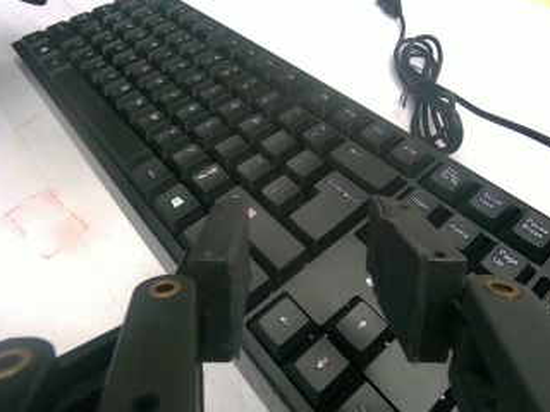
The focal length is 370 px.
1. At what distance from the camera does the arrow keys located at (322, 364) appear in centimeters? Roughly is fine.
roughly 12 cm
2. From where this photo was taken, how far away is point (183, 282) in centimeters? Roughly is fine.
roughly 7 cm
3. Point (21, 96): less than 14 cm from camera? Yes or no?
no
